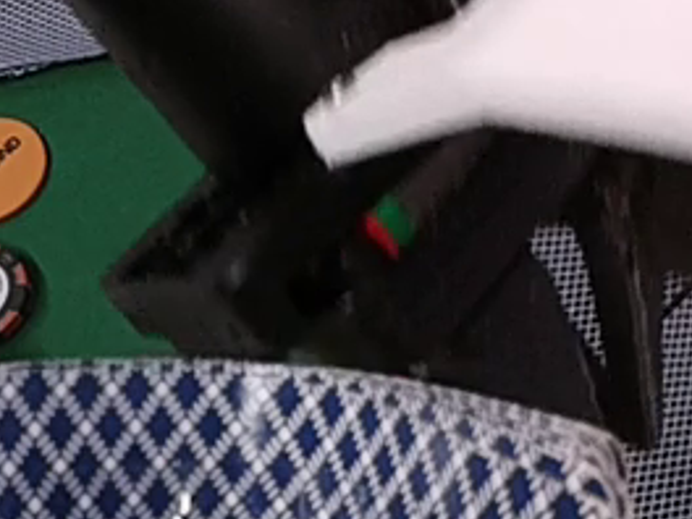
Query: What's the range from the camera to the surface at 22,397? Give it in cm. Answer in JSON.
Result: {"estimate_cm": 6.4}
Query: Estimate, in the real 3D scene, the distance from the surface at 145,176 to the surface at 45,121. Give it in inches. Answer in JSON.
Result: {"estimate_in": 2.1}
